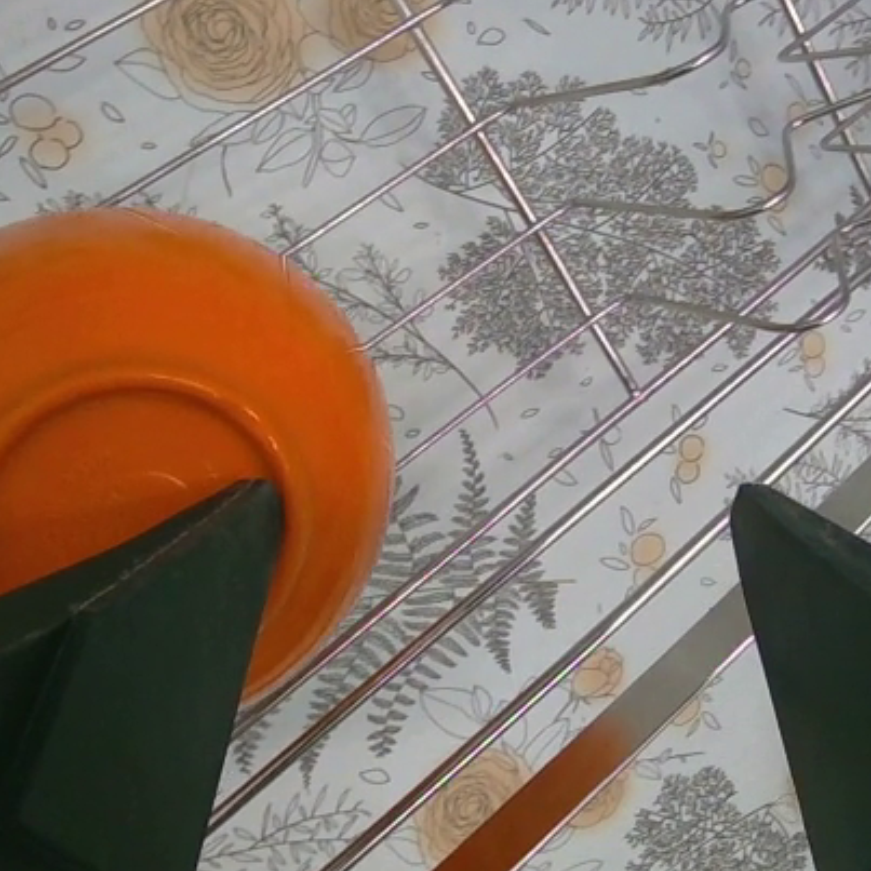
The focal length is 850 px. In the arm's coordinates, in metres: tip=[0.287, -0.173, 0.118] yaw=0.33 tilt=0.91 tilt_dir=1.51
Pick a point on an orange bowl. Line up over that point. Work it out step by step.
Orange bowl: at (87, 370)
Where the gripper would land: (353, 446)
Error right in the picture ≈ -0.066 m
Error up in the picture ≈ 0.024 m
Picture right, in the arm's axes = (cos(yaw), sin(yaw)) = (cos(0.33), sin(0.33)) = (0.946, 0.324)
Picture up, in the arm's axes = (-sin(yaw), cos(yaw)) = (-0.324, 0.946)
Move = error right × picture right + error up × picture up = -0.066 × (0.946, 0.324) + 0.024 × (-0.324, 0.946) = (-0.070, 0.001) m
New position = tip + move = (0.287, -0.173) + (-0.070, 0.001) = (0.217, -0.172) m
Length of the move = √((-0.070)² + 0.001²) = 0.070 m
Lined up to begin with (within 0.02 m)? 0.070 ≥ 0.02, so no
